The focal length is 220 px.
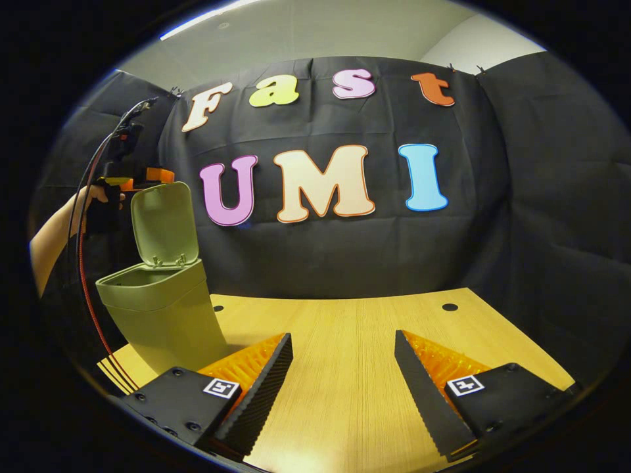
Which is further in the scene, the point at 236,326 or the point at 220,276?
the point at 220,276

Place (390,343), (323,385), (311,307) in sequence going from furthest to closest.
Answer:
(311,307) → (390,343) → (323,385)

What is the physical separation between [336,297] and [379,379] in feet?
1.62

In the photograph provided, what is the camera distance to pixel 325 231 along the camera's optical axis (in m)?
0.80

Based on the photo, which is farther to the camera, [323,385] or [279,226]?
[279,226]

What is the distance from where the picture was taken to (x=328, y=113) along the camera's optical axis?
2.505 ft

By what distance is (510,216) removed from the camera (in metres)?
0.68

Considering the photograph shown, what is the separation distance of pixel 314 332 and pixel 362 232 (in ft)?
1.42

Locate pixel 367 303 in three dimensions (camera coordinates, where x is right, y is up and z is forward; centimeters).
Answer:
(19.1, -28.0, 74.5)

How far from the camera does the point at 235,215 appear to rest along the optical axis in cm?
84.4

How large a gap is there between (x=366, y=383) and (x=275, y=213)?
702mm

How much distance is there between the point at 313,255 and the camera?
0.82m

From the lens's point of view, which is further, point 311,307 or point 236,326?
point 311,307

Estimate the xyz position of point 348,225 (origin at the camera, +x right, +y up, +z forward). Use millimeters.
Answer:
(119, 50, 787)

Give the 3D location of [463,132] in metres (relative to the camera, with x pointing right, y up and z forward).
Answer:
(0.620, 0.550, 0.682)

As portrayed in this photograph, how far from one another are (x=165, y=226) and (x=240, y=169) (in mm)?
463

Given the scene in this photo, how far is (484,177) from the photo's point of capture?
688 millimetres

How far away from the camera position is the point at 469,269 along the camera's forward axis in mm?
737

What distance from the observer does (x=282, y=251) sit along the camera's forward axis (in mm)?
834

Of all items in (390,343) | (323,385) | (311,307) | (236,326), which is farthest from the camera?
(311,307)

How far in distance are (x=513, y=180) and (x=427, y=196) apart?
47.7 centimetres

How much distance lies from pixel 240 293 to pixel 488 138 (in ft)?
4.61

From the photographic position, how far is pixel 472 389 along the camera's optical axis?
0.05m
